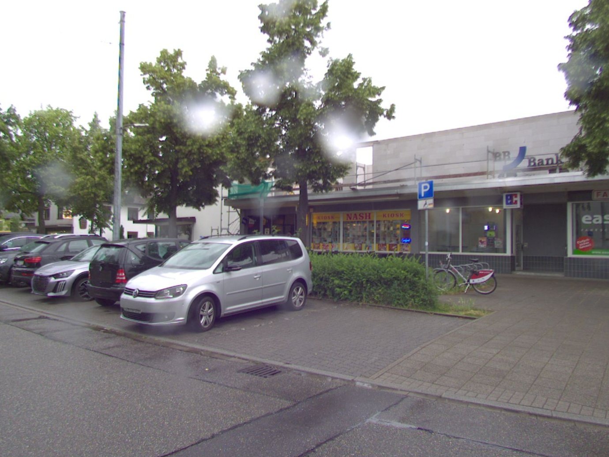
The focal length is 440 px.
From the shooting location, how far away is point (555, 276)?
58.3 feet

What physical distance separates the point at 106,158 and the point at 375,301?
57.2 ft

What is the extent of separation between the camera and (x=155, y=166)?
2033 centimetres

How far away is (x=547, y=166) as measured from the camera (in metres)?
17.8

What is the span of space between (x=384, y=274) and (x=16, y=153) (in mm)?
31645

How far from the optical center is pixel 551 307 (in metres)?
10.3

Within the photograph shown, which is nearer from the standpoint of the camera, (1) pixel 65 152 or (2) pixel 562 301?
(2) pixel 562 301

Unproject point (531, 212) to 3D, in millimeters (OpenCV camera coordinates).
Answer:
(9915, -679, 19808)

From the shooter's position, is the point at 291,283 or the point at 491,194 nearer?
the point at 291,283

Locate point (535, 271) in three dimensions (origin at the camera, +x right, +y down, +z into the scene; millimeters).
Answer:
(9967, 1813, 19590)

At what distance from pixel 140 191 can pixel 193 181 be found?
3.60 m

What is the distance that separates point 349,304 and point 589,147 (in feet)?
23.4

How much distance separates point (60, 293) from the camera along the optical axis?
411 inches

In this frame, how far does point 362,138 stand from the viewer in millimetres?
16593

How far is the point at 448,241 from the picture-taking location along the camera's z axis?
20.6 meters

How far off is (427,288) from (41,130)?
34665 mm

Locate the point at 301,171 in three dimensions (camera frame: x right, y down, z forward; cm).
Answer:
(-14, -223, 1793)

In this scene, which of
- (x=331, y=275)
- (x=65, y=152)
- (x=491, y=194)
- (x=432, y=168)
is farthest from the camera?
(x=65, y=152)

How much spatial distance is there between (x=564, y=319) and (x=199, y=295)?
694 cm

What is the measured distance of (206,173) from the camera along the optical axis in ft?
77.7

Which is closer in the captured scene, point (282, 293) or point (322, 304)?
point (282, 293)

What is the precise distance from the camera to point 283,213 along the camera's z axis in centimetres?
2624

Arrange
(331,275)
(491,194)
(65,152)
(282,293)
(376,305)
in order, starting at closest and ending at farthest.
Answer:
(282,293), (376,305), (331,275), (491,194), (65,152)
